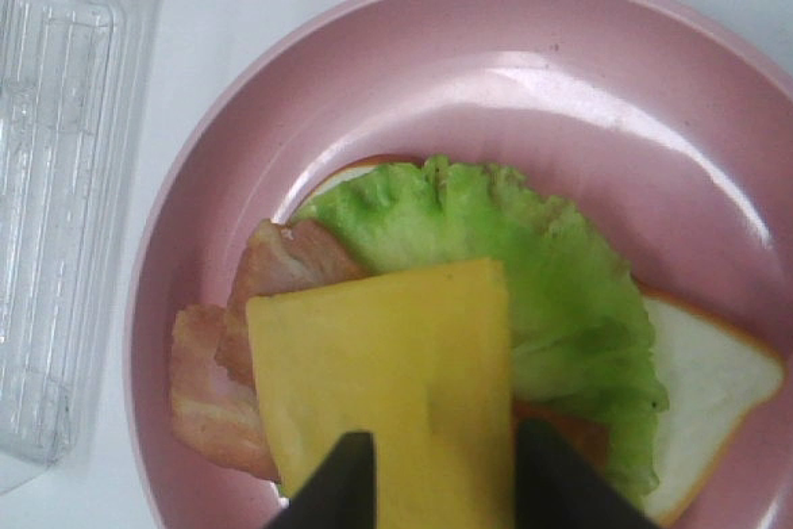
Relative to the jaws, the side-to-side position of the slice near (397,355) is 6mm left.
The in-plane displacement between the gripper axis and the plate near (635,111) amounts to 54mm right and 55mm up.
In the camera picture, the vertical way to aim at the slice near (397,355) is up.
